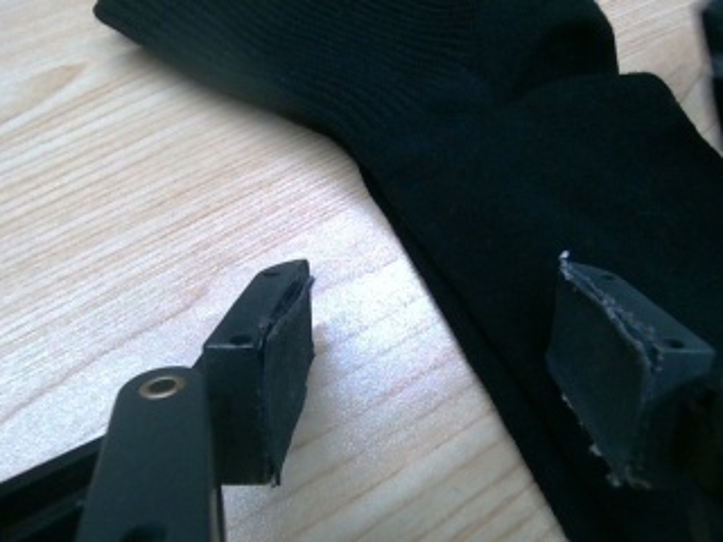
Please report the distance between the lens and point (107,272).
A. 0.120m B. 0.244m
A.
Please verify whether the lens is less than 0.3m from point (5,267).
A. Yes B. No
A.
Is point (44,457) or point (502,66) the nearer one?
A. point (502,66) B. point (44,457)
B.
